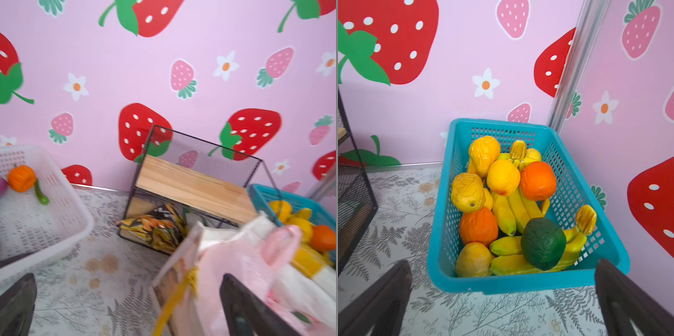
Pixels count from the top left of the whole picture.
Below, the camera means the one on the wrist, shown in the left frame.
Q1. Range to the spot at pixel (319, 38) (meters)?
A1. It's roughly 0.566 meters from the lens.

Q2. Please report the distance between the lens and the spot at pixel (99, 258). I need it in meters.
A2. That's 0.411 meters.

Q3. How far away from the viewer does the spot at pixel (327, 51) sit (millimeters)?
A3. Roughly 588 millimeters.

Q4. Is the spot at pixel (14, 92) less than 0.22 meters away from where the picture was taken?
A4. No

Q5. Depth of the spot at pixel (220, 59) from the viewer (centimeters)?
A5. The depth is 52.9 centimeters.

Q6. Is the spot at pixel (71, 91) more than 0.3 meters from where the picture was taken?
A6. Yes

